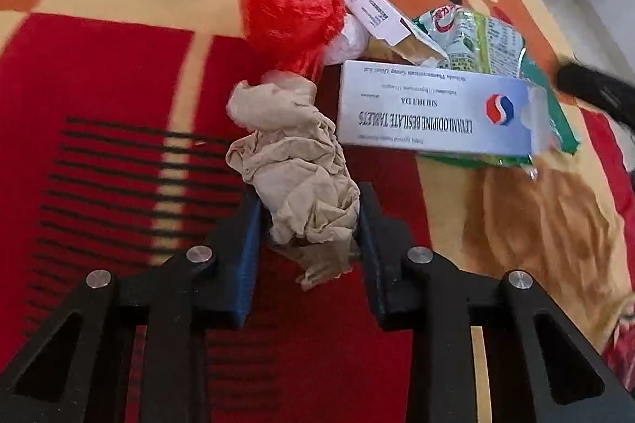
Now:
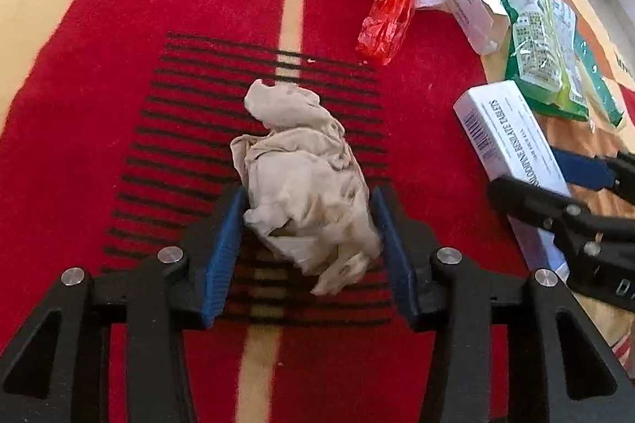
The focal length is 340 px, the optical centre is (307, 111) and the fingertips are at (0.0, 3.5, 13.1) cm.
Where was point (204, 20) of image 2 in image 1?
[100, 100]
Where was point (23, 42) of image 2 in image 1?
out of view
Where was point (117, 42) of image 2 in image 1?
[23, 127]
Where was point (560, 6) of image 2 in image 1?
[501, 33]
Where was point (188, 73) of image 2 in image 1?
[82, 164]
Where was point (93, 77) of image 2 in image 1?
[3, 168]
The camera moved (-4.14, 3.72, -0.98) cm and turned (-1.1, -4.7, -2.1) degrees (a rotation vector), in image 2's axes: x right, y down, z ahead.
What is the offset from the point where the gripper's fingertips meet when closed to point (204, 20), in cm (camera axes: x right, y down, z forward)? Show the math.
Same point in image 1: (100, 100)
Lens distortion: too large to triangulate
Depth ~ 17.7 cm
Right of the camera ~ -5.7 cm
Down from the camera ~ -5.1 cm
From the fingertips = (right, down, depth) - fingertips = (-5.7, -5.1, 17.7) - (0.0, 3.5, 13.1) = (-5.7, -8.6, 4.6) cm
Between the fingers? no
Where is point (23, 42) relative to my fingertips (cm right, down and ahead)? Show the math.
Same point in image 1: out of view, so can't triangulate
Depth ~ 14.0 cm
Right of the camera ~ -16.3 cm
Down from the camera ~ -4.0 cm
From the fingertips = (right, down, depth) - fingertips = (-16.3, -4.0, 14.0) - (0.0, 3.5, 13.1) = (-16.3, -7.5, 0.9) cm
Between the fingers? no
